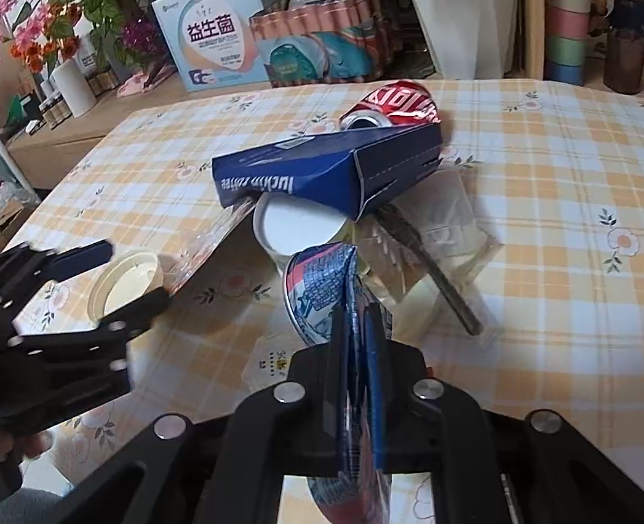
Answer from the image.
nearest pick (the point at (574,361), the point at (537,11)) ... The point at (574,361)
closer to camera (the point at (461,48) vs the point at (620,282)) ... The point at (620,282)
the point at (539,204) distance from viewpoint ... 11.0 in
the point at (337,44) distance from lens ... 19.3 in
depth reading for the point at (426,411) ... 2.8 in
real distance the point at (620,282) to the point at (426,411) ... 9.5 in
